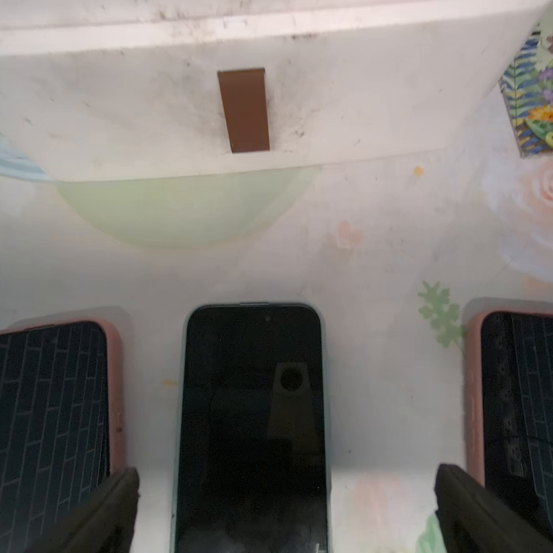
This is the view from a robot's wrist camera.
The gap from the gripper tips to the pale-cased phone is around 5.8 centimeters.
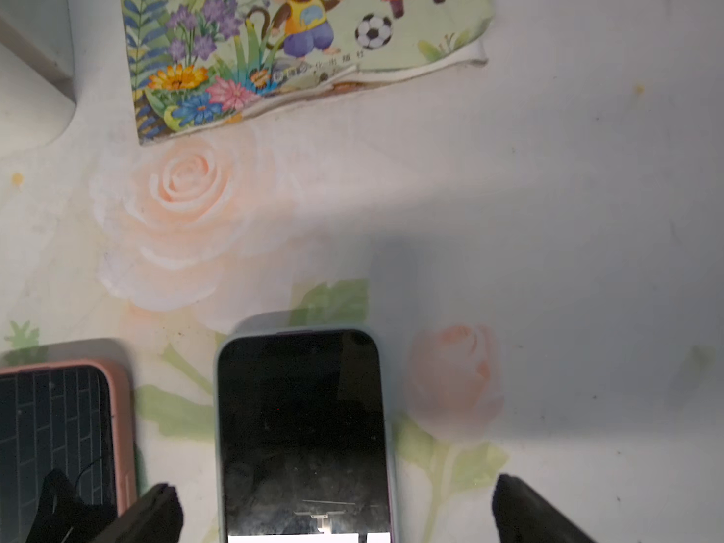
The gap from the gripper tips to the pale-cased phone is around 4.8 centimeters.
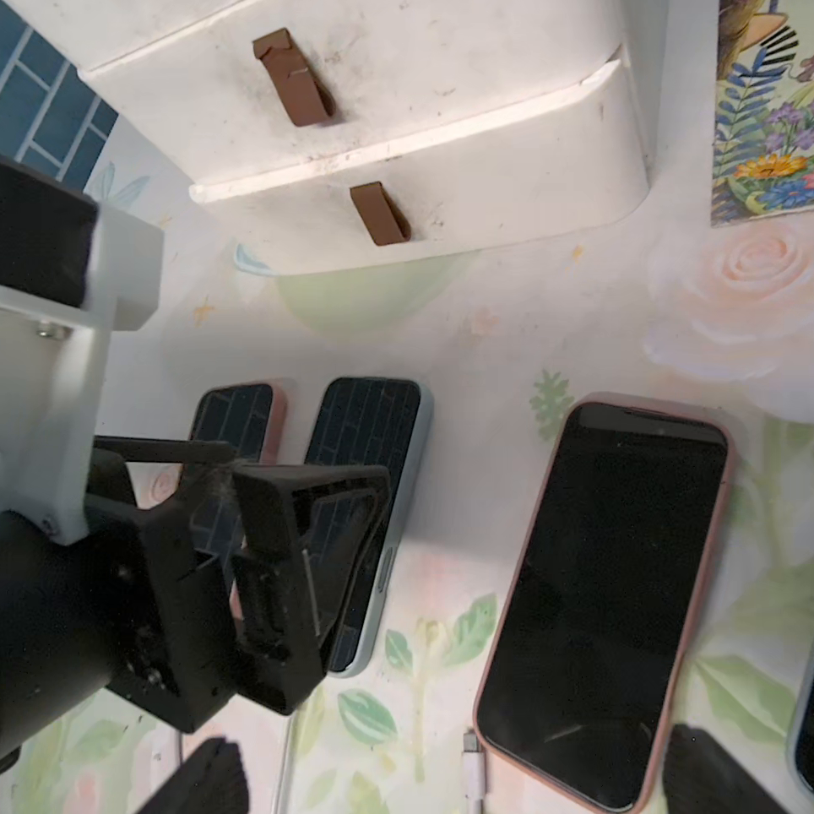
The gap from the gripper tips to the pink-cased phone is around 15.8 centimeters.
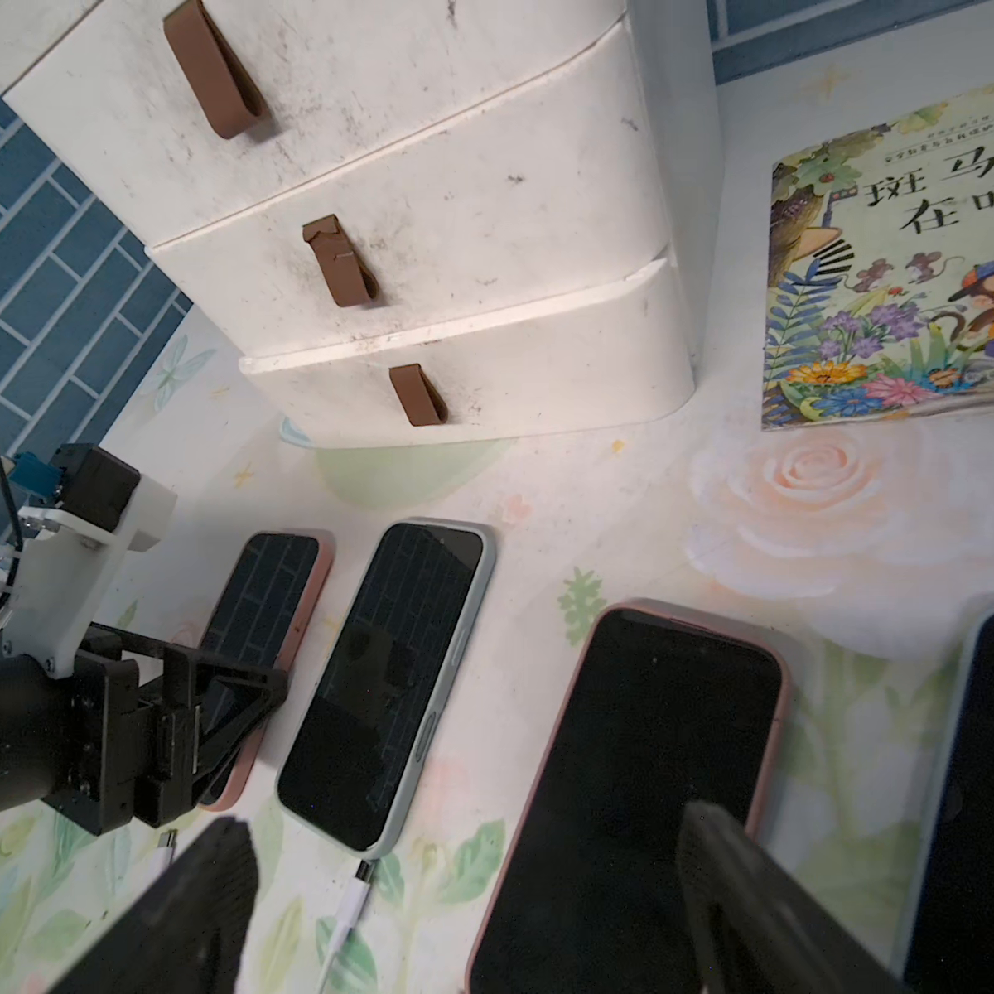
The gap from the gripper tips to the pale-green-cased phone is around 18.5 centimeters.
